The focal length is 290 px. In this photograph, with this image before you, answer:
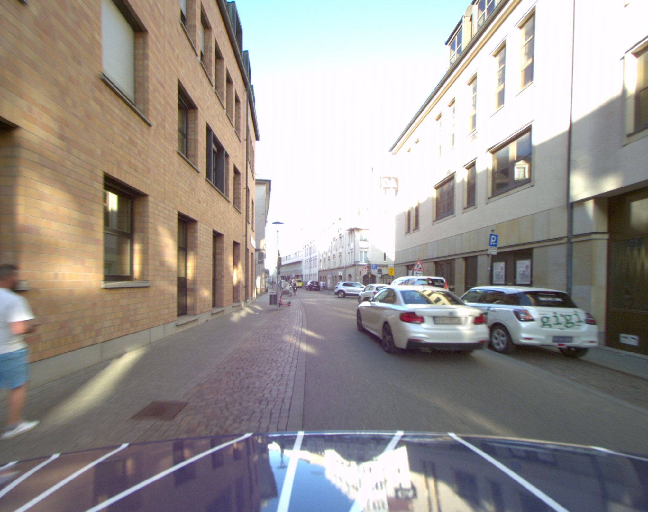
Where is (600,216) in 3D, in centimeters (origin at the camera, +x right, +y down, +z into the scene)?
(745, -101, 873)

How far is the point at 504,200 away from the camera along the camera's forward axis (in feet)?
40.5

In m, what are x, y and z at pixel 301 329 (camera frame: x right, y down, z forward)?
(-0.79, 2.52, 9.77)

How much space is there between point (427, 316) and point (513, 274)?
8463 millimetres

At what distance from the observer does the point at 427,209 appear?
18.9 m

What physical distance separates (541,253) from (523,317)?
5.44 m

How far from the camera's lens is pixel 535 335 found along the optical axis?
5885 mm

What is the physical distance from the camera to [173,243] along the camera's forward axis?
25.6ft

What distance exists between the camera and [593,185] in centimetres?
869

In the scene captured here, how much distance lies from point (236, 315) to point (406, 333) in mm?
9954

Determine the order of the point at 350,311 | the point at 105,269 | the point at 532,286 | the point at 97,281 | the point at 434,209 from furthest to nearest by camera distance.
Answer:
the point at 434,209 > the point at 350,311 > the point at 532,286 > the point at 105,269 > the point at 97,281

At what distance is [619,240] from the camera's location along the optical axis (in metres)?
8.44

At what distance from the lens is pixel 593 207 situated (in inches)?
347

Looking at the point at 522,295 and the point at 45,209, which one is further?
the point at 522,295

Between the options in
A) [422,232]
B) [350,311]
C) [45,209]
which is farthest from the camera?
[422,232]

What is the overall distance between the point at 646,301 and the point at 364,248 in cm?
2875

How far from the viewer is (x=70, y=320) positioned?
428 centimetres

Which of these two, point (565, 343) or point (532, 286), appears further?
point (532, 286)

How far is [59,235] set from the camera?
13.8 ft

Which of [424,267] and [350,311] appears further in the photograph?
[424,267]

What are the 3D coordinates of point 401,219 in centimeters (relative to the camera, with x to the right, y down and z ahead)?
(577, -265, 2327)

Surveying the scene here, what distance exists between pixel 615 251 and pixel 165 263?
12.1 m

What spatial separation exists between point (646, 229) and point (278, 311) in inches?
529
